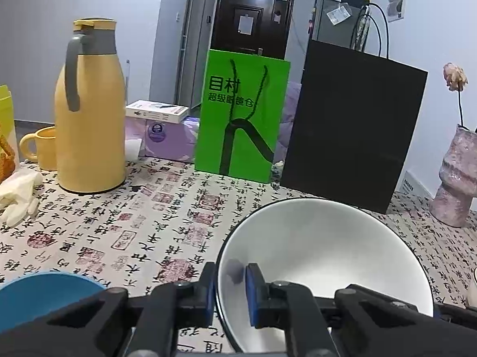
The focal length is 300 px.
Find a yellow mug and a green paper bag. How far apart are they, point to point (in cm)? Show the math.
Yellow mug: pixel (44, 136), depth ≈ 57.0 cm
Green paper bag: pixel (245, 87), depth ≈ 61.7 cm
Offset across the image ≈ 45.5 cm
Depth offset = 61.7 − 57.0 = 4.7 cm
Distance = √(offset across the image² + depth offset²) = √(45.5² + 4.7²) = 45.7 cm
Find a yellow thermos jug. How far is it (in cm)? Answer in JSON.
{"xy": [89, 93], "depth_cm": 45.3}
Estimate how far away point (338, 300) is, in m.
0.094
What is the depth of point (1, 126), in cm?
44.9
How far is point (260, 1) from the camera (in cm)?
418.4
